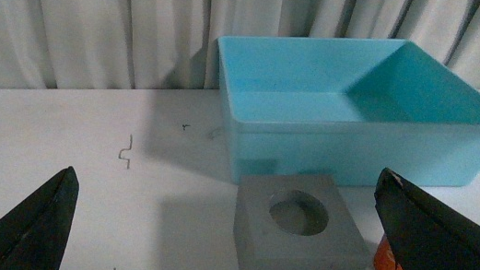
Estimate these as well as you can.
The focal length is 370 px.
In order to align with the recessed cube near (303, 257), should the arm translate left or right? I'm going with right.
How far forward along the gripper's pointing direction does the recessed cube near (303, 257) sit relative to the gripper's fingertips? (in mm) The recessed cube near (303, 257) is 101 mm ahead.
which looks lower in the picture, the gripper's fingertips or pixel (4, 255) Pixel (4, 255) is lower in the picture.
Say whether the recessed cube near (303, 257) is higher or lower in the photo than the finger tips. The recessed cube near (303, 257) is lower in the photo.
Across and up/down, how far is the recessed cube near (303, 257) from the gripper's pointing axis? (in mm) Move the gripper 81 mm to the right and 177 mm down.
